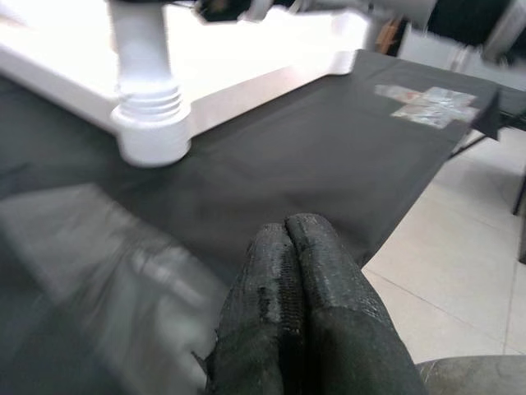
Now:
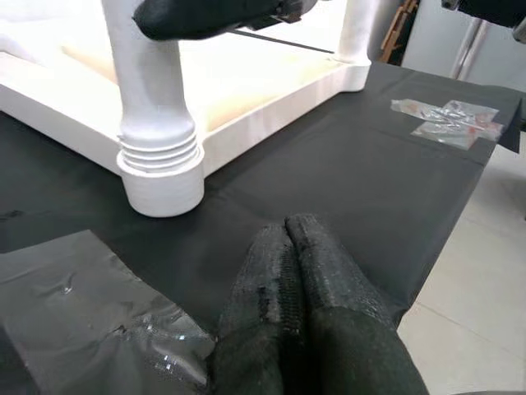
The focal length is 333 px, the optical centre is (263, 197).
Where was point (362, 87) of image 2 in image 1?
[348, 71]
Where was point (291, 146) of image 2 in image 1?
[277, 119]
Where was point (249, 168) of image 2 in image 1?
[236, 136]
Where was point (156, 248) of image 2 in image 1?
[147, 197]
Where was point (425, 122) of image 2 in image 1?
[406, 105]
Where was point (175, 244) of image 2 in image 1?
[164, 194]
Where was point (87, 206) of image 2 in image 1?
[85, 161]
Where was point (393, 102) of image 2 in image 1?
[378, 87]
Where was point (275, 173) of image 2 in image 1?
[260, 141]
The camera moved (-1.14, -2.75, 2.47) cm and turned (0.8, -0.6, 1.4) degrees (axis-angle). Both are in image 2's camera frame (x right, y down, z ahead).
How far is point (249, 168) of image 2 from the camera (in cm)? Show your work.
Match in image 1: (236, 136)
Lens distortion: small
Without the rotation = (236, 136) rotated by (-0.8, 0.6, -1.4) degrees = (238, 141)
Shift in y = 141 − 168 = -27 px
Pixels from centre = 141 − 197 = -56 px
Depth = (focal length × move down − pixels from centre × move ahead) / shift = (333 × (-2.75) − (-56) × 2.47) / (-27) = (-915.75 − (-138.32)) / (-27) = -777.43 / (-27) = 28.8 cm
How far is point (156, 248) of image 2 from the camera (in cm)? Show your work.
Match in image 1: (147, 197)
Lens distortion: small
Without the rotation = (147, 197) rotated by (-0.8, 0.6, -1.4) degrees = (151, 204)
Shift in y = 204 − 248 = -44 px
Pixels from centre = 204 − 197 = 7 px
Depth = (focal length × move down − pixels from centre × move ahead) / shift = (333 × (-2.75) − 7 × 2.47) / (-44) = (-915.75 − 17.29) / (-44) = -933.04 / (-44) = 21.2 cm
